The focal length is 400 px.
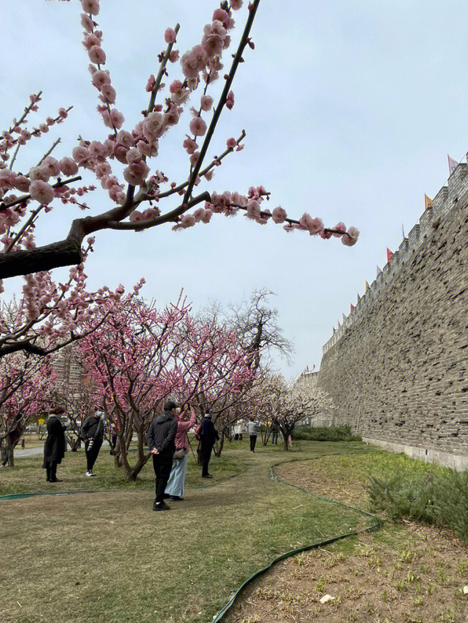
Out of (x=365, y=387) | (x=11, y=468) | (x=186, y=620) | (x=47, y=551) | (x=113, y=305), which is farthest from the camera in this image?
(x=365, y=387)

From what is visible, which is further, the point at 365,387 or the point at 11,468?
the point at 365,387

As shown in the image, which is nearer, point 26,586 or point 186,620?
point 186,620

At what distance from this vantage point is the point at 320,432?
80.4 feet

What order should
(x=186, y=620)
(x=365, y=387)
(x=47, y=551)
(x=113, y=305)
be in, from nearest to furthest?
(x=186, y=620)
(x=47, y=551)
(x=113, y=305)
(x=365, y=387)

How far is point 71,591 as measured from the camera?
10.6 feet

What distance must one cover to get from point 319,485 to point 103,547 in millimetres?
5248

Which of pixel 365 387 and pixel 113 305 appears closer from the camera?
pixel 113 305

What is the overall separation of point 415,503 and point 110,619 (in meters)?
4.00

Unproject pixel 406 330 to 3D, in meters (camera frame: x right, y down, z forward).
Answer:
(6.53, 0.81, 14.79)

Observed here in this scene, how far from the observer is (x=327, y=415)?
3176 cm

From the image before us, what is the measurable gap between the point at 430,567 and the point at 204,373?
8.29 metres

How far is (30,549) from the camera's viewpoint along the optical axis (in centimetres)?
433

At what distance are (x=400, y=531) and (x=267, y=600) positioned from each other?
2.51 meters

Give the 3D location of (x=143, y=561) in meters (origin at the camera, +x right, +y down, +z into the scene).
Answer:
(-0.94, 2.61, 3.91)

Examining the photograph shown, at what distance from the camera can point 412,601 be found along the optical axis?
9.40 ft

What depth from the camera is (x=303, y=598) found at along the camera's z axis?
3.02 m

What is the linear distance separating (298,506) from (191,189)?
5.68 metres

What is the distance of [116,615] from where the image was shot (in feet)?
9.28

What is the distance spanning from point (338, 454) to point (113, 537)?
11.7 m

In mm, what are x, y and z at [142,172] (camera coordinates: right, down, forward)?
(-424, -635, 2011)

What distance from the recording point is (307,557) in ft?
12.7

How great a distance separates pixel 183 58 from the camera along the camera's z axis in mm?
2437
